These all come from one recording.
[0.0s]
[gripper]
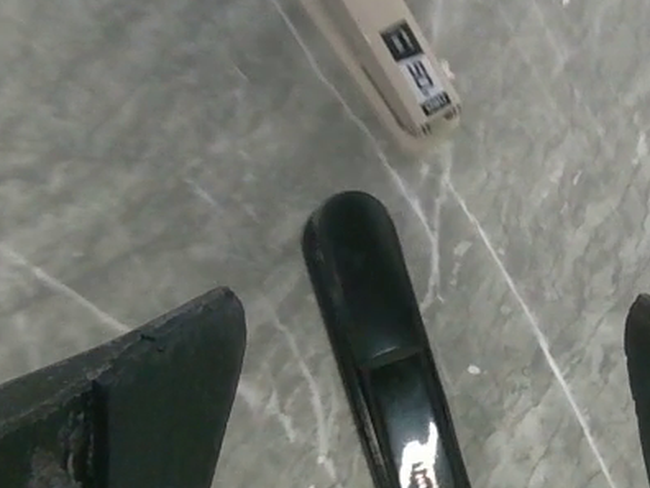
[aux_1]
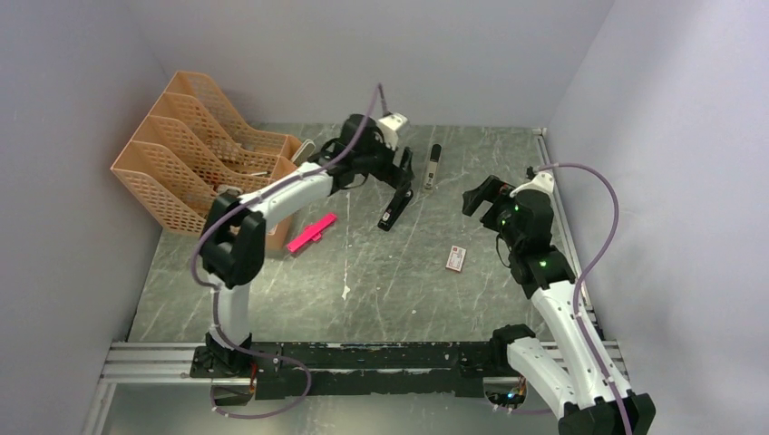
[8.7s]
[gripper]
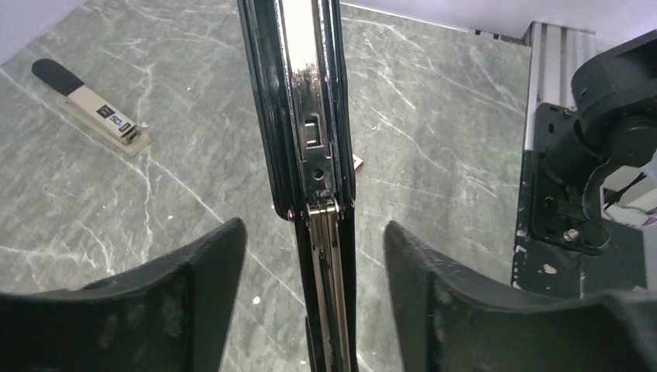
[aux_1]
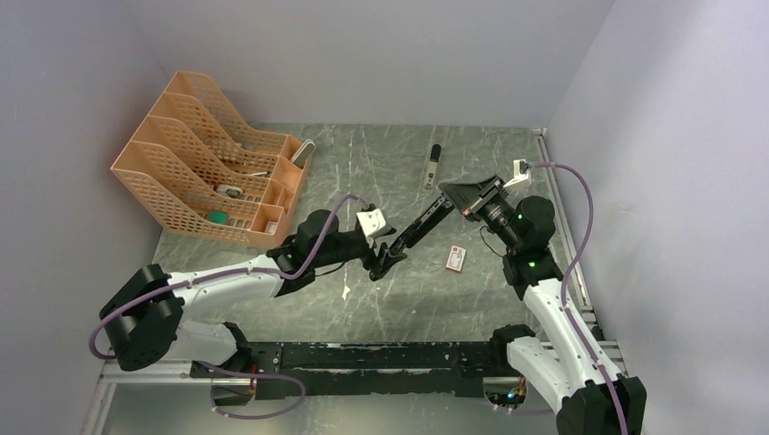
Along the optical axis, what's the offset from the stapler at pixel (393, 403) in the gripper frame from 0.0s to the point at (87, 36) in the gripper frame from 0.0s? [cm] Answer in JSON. {"estimate_cm": 7.7}
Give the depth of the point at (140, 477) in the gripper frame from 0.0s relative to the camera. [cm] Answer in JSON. {"estimate_cm": 11.0}
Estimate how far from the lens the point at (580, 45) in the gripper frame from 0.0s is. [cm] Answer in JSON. {"estimate_cm": 33.7}
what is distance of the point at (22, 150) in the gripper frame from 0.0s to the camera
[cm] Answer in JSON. {"estimate_cm": 32.8}
